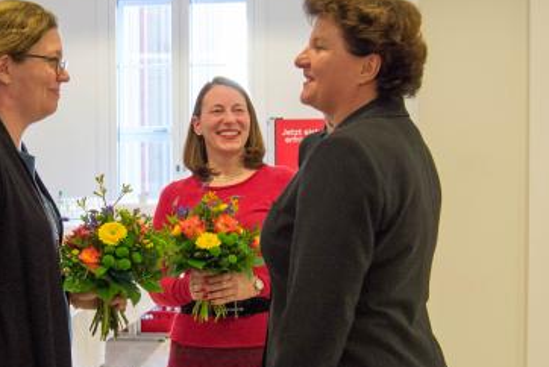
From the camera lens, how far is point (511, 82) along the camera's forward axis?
3.25m

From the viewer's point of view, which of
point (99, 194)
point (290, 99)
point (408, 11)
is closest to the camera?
point (408, 11)

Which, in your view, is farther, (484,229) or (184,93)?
(184,93)

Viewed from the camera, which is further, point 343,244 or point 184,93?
point 184,93

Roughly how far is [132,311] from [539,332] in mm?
2685

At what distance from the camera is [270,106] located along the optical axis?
8.93 m

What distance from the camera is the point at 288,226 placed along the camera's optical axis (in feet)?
5.28

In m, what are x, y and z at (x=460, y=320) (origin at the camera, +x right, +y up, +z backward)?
(0.66, -0.49, -3.31)

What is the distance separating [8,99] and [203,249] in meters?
0.71

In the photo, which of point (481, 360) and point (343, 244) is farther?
point (481, 360)

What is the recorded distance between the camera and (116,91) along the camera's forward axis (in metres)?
9.08

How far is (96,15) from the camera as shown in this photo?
9.02m

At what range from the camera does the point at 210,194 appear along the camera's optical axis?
7.82 feet

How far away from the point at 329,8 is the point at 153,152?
24.9 feet

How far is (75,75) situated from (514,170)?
6.58 metres

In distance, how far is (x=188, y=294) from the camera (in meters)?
2.46

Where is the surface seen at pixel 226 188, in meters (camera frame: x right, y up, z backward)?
(-0.14, -0.02, -2.65)

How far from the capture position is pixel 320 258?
1453 mm

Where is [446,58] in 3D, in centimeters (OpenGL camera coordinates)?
(60, 44, -325)

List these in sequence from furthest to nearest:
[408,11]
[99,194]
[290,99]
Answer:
[290,99], [99,194], [408,11]

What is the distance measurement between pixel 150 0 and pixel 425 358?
26.2ft

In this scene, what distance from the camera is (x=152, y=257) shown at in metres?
2.14

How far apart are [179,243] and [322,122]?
209 inches
